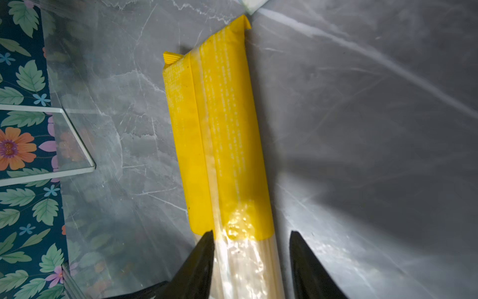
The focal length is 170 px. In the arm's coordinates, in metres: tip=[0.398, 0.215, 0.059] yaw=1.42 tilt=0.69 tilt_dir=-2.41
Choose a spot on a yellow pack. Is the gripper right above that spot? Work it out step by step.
Yellow pack: at (206, 76)
Where the gripper would land: (269, 219)
Error right in the picture: about -0.043 m
Error up in the picture: about 0.096 m
Picture right, in the arm's axes = (cos(yaw), sin(yaw)) = (cos(1.42), sin(1.42)) = (0.150, 0.989)
Picture up, in the arm's axes = (-sin(yaw), cos(yaw)) = (-0.989, 0.150)
Move = error right * picture right + error up * picture up = -0.043 * (0.150, 0.989) + 0.096 * (-0.989, 0.150) = (-0.101, -0.028) m
New position = tip + move = (0.398, 0.215) + (-0.101, -0.028) = (0.297, 0.187) m
Length of the move = sqrt((-0.101)^2 + (-0.028)^2) = 0.105 m
Lined up (within 0.02 m)? 0.105 >= 0.02, so no
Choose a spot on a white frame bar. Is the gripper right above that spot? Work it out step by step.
White frame bar: at (72, 171)
Where the gripper would land: (269, 219)
Error right in the picture: about -0.360 m
Error up in the picture: about -0.002 m
Picture right, in the arm's axes = (cos(yaw), sin(yaw)) = (cos(1.42), sin(1.42)) = (0.150, 0.989)
Picture up, in the arm's axes = (-sin(yaw), cos(yaw)) = (-0.989, 0.150)
Move = error right * picture right + error up * picture up = -0.360 * (0.150, 0.989) + (-0.002) * (-0.989, 0.150) = (-0.052, -0.356) m
New position = tip + move = (0.398, 0.215) + (-0.052, -0.356) = (0.346, -0.141) m
Length of the move = sqrt((-0.052)^2 + (-0.356)^2) = 0.360 m
Lined up (within 0.02 m)? 0.360 >= 0.02, so no
